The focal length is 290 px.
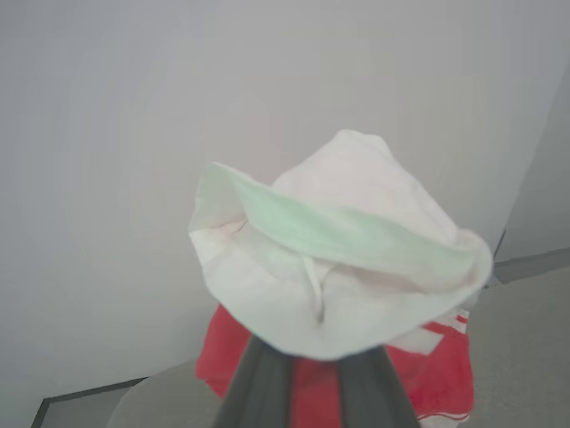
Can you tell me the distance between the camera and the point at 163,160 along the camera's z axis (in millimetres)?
447

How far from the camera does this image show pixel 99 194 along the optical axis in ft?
1.548

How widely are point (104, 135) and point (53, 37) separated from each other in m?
0.126

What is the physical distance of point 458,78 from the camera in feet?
1.284

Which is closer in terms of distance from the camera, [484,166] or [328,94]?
[328,94]

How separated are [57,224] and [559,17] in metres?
0.806

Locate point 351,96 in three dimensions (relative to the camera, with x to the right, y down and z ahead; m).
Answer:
(0.096, -0.169, 0.403)

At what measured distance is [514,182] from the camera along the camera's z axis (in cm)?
52.7

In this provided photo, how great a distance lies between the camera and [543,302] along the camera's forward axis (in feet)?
1.548

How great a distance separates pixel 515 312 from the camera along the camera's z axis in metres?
0.464

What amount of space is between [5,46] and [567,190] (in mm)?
1053

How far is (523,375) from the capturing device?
1.255 ft

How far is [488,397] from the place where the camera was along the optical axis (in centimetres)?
37.1

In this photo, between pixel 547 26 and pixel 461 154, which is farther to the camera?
pixel 461 154

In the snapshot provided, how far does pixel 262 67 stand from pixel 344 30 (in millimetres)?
113

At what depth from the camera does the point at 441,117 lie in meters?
0.432

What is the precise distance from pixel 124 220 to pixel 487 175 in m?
0.653

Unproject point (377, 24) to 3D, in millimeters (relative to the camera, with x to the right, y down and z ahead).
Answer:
(115, -236, 339)

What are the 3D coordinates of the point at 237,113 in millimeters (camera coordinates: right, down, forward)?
(-65, -140, 408)

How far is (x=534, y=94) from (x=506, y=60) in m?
0.090

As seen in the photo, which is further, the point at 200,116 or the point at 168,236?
the point at 168,236
